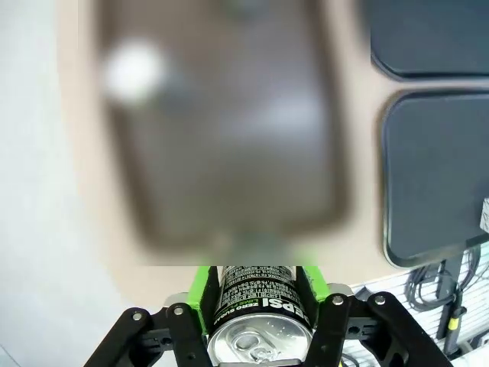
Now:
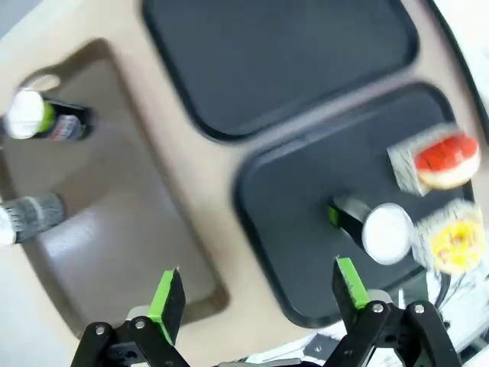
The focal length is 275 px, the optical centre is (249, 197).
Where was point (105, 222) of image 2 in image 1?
[236, 112]
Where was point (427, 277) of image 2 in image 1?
[461, 260]
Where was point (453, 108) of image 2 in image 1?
out of view
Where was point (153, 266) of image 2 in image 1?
[276, 172]
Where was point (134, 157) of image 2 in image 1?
[295, 55]
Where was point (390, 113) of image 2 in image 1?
out of view
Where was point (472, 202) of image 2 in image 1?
out of view
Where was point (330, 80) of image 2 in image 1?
[464, 59]
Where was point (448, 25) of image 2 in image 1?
out of view
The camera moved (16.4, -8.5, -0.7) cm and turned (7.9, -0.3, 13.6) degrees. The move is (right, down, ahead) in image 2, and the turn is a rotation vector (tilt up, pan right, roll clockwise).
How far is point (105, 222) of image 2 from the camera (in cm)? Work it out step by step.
Same point in image 1: (236, 112)
Lens distortion: too large to triangulate
Estimated depth: about 33.8 cm
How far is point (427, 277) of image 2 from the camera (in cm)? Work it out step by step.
Same point in image 1: (461, 260)
Lens distortion: too large to triangulate
Estimated depth: about 53.8 cm
